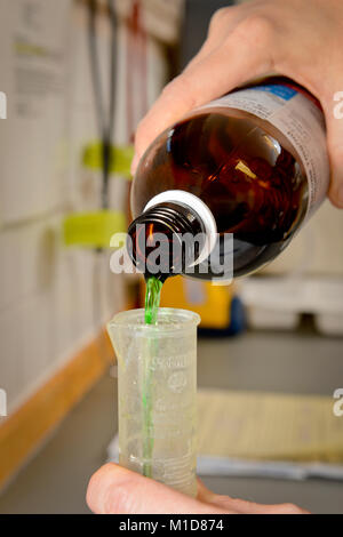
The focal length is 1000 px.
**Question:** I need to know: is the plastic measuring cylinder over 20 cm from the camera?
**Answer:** yes

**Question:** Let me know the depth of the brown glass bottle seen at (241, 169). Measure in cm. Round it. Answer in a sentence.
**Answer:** It's about 47 cm away.

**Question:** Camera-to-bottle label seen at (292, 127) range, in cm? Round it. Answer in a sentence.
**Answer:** It's roughly 47 cm from the lens.

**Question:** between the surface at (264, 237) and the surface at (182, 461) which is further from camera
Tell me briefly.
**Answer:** The surface at (264, 237).

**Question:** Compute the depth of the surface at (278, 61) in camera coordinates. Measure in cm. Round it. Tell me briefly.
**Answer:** 51 cm.

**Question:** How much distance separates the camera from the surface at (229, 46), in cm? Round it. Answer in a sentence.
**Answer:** I'd say 51 cm.

